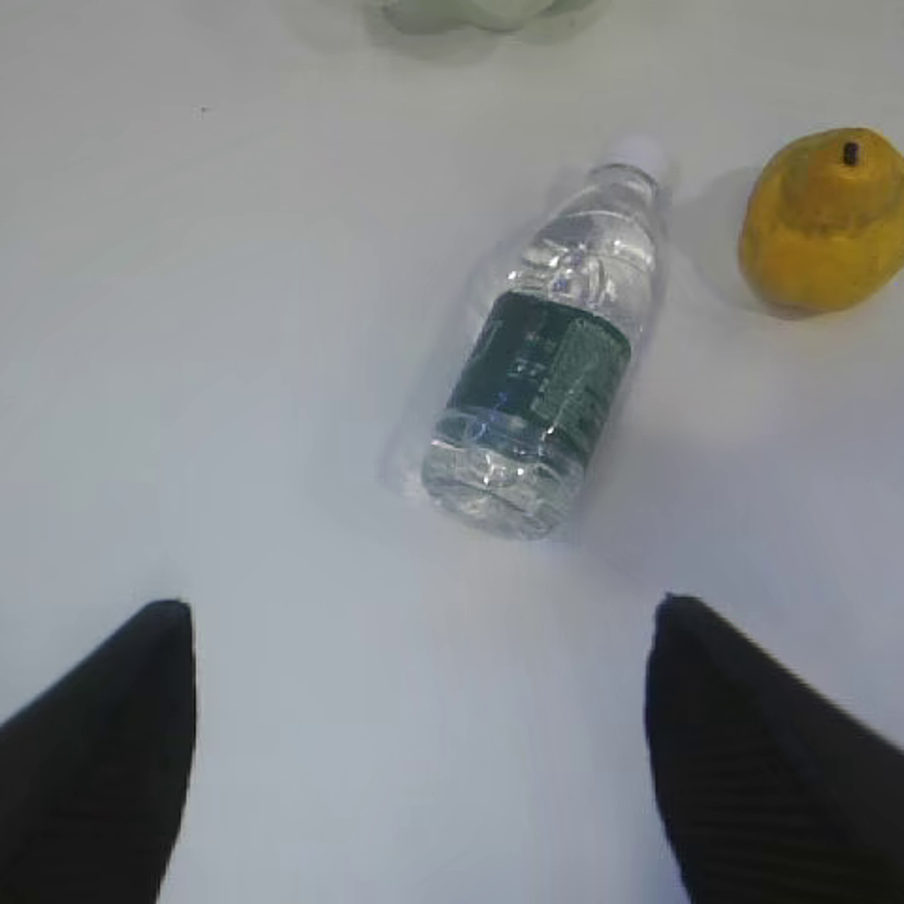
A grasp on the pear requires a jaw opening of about 7.7 centimetres.
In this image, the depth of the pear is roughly 35.0 centimetres.
